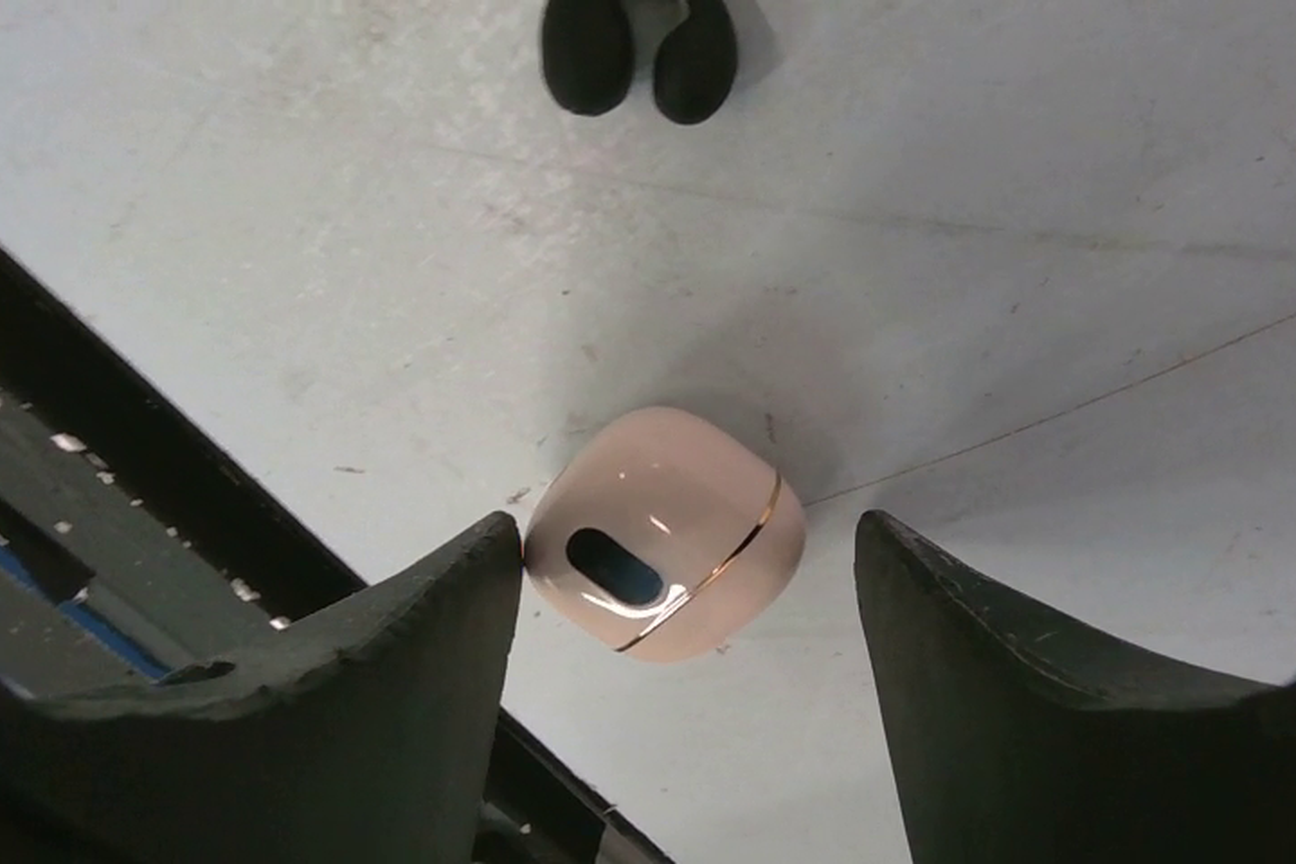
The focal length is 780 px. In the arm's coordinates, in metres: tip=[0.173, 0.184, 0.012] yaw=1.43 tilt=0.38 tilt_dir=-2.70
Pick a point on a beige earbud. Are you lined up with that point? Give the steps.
Beige earbud: at (663, 548)
Going straight down, the gripper lands at: (684, 526)
Gap right in the picture: about 0.001 m
Gap up in the picture: about 0.008 m, after correcting for the viewing angle (in raw pixels, the point is below the landing spot)
Picture right, in the arm's axes = (cos(yaw), sin(yaw)) = (cos(1.43), sin(1.43)) = (0.140, 0.990)
Picture up, in the arm's axes = (-sin(yaw), cos(yaw)) = (-0.990, 0.140)
Move = gap right * picture right + gap up * picture up = 0.001 * (0.140, 0.990) + 0.008 * (-0.990, 0.140) = (-0.008, 0.002) m
New position = tip + move = (0.173, 0.184) + (-0.008, 0.002) = (0.165, 0.186) m
Length of the move = sqrt((-0.008)^2 + 0.002^2) = 0.008 m
Lined up (within 0.02 m)? 0.008 < 0.02, so yes
